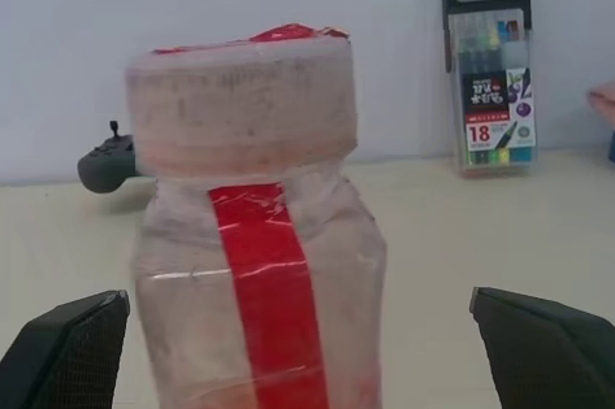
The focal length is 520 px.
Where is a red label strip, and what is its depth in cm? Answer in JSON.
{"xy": [264, 252], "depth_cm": 8.6}
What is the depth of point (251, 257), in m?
0.086
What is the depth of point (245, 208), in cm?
8.7
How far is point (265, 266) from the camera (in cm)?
8.6
